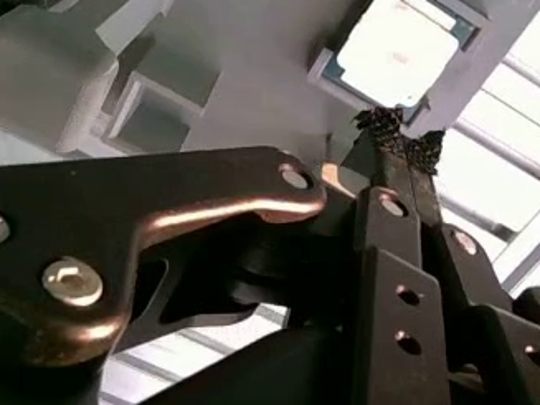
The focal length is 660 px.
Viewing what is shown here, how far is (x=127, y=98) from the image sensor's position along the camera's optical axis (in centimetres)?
28.1

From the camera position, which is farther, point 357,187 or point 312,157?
point 312,157

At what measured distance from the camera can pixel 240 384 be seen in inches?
2.98

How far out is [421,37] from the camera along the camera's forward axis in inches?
10.97

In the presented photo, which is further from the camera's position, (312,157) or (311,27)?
(312,157)

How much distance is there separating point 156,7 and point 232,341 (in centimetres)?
21.3

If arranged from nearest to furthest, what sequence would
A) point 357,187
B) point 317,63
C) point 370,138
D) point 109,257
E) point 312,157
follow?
point 109,257 < point 357,187 < point 370,138 < point 317,63 < point 312,157

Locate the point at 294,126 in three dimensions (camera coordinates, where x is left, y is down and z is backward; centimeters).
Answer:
(-1.3, -3.7, -32.3)

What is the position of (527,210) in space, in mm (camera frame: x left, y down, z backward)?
(-139, 4, -343)

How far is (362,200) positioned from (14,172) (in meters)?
0.060

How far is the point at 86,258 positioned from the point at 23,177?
1.6cm

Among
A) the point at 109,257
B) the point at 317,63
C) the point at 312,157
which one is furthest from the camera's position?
the point at 312,157

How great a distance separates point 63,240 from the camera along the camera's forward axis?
0.081m

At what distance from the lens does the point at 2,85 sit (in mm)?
172

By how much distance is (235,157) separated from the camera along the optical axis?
0.113 metres

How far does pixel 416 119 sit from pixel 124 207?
231 millimetres

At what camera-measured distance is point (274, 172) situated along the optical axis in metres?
0.113

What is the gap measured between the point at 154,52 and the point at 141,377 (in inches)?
8.90

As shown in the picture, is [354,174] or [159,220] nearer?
[159,220]

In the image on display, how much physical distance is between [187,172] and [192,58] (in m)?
0.217

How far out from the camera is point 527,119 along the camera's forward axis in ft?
1.038

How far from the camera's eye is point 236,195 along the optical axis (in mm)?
103

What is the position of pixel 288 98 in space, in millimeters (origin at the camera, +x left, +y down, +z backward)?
(-9, -50, -315)
